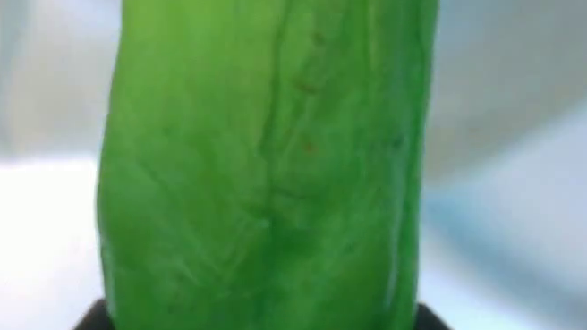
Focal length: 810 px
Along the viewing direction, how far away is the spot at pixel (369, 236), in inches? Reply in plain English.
The spot at pixel (369, 236) lies at roughly 3.7 inches from the camera.
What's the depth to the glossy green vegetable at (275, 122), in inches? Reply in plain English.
By my estimate, the glossy green vegetable at (275, 122) is 3.6 inches from the camera.
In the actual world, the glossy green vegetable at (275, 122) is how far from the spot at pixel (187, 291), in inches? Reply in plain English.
The spot at pixel (187, 291) lies at a distance from the glossy green vegetable at (275, 122) of about 0.9 inches.
